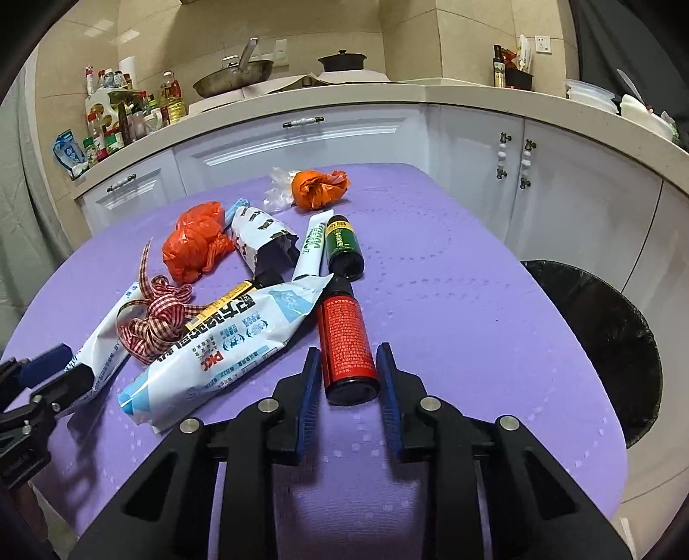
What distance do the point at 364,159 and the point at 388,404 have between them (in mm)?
825

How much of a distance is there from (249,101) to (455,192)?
0.676 m

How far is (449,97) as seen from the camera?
0.567 m

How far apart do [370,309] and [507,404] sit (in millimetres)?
94

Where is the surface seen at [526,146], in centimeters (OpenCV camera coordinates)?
(37.6, -30.6, 40.6)

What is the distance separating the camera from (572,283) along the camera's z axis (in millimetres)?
280

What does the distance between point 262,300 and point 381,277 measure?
0.081 m

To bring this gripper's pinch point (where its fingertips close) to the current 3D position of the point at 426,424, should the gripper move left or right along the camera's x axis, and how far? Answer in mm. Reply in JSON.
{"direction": "right", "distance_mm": 23}

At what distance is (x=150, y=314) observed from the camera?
0.451 ft

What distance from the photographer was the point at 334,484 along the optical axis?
85 millimetres

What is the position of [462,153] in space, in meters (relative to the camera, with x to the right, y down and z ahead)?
(0.331, -0.399, 0.646)

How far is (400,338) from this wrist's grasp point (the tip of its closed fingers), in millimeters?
30

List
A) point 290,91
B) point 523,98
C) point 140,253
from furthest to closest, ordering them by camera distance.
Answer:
point 290,91, point 523,98, point 140,253

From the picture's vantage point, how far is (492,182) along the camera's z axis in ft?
1.872

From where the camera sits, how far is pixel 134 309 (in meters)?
0.141

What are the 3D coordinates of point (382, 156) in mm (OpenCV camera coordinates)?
(108, -437, 781)

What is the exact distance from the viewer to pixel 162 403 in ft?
0.286

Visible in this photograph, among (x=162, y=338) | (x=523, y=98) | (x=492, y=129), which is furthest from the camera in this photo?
(x=492, y=129)

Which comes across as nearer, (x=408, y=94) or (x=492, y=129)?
(x=492, y=129)

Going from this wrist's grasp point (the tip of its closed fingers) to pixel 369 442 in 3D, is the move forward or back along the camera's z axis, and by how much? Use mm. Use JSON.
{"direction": "back", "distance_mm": 31}

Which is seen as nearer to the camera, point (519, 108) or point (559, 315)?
point (559, 315)

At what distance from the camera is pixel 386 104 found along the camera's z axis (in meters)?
0.667

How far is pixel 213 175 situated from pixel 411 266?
0.728m

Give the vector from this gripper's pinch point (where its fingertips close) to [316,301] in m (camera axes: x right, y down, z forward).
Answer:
(-0.019, -0.030, 0.017)

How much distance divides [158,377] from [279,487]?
0.227 feet

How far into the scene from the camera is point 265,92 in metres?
0.587

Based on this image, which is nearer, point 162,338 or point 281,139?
point 162,338
